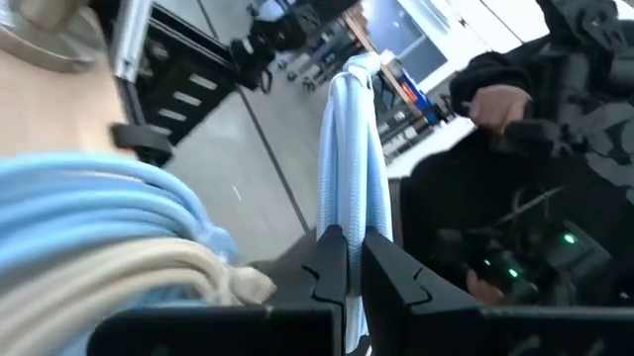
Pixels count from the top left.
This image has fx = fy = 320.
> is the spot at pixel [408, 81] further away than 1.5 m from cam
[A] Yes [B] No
[A] Yes
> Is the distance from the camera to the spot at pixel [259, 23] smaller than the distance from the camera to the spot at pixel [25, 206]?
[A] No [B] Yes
[A] No
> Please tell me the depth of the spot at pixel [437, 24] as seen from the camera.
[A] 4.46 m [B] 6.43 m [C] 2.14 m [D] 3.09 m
[A] 4.46 m
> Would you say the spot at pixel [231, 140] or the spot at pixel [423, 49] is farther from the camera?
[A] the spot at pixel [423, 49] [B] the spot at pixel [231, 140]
[A] the spot at pixel [423, 49]
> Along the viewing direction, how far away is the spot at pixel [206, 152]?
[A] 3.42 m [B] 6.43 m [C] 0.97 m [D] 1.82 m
[D] 1.82 m
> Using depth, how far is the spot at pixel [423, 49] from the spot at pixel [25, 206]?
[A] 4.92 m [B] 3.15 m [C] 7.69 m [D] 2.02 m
[A] 4.92 m
